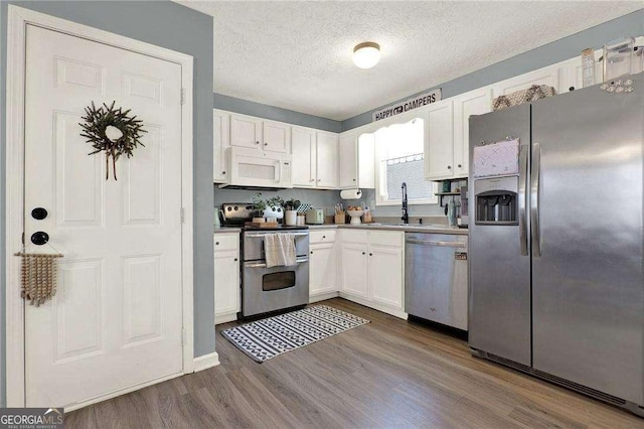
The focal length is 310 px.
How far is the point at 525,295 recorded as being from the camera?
2.06m

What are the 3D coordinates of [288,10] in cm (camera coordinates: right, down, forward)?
(-24, -147, 225)

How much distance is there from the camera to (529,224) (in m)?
2.02

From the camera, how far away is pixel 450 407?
1.74 metres

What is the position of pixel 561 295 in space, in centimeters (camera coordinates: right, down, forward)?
(147, 49, 190)

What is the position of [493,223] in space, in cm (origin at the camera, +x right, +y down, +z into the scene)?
(122, 6, 221)

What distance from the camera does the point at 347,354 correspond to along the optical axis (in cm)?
240

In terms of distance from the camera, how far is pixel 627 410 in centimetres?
171

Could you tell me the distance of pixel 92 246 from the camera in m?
1.80

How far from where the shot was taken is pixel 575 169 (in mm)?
1849

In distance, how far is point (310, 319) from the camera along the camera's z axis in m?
3.17

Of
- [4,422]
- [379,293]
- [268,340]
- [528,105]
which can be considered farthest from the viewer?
[379,293]

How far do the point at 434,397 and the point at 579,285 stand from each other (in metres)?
1.08

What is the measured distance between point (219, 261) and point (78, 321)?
1378 mm

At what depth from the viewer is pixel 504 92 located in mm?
2740

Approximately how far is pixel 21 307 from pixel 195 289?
0.88m

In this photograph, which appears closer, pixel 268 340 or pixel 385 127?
pixel 268 340

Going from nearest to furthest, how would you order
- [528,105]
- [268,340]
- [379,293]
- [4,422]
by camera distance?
[4,422] < [528,105] < [268,340] < [379,293]

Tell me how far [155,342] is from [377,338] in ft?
5.65

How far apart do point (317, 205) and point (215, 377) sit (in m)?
2.89

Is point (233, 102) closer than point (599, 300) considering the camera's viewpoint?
No

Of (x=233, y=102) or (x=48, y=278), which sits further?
(x=233, y=102)

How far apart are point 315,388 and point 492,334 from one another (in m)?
1.31
